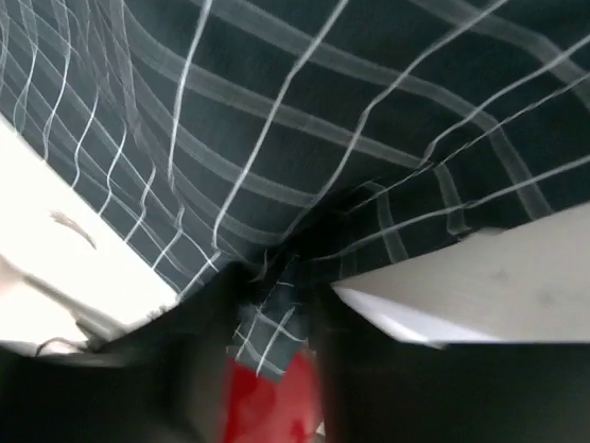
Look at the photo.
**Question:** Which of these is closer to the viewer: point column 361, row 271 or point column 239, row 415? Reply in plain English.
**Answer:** It's point column 361, row 271.

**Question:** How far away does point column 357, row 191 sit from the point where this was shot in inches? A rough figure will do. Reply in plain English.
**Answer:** It's about 4 in away.

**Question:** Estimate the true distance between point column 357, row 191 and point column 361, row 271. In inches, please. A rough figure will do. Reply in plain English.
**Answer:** 1 in

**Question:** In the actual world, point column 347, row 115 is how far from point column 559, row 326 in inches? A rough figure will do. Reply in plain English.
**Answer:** That's roughly 3 in.

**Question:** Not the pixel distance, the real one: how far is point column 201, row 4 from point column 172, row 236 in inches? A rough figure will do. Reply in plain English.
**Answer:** roughly 4 in

